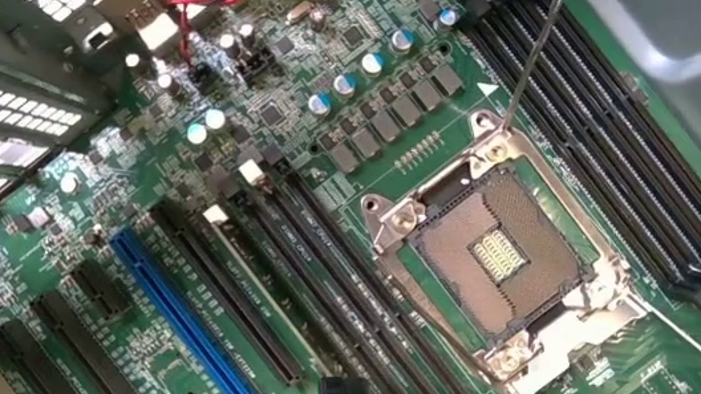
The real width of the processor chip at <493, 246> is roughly 49 millimeters.
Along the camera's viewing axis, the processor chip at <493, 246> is 212 millimeters out.
